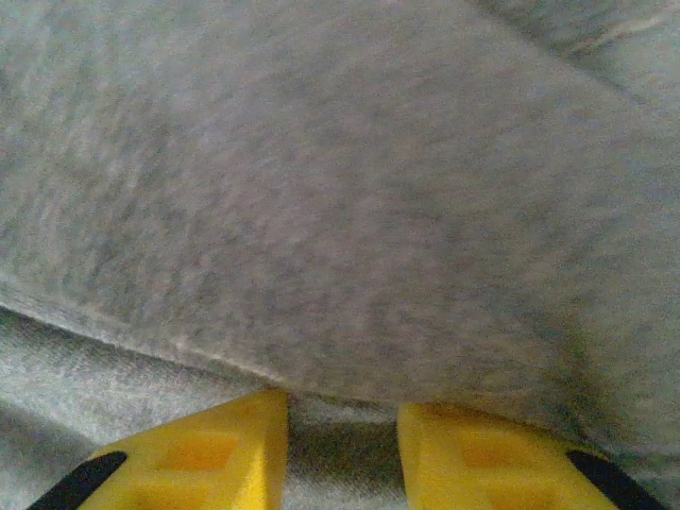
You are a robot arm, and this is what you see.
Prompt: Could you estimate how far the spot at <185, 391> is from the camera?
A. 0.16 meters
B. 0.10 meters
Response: B.

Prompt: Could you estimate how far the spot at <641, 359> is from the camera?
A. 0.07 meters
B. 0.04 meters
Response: A.

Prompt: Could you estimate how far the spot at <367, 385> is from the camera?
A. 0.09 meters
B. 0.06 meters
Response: A.

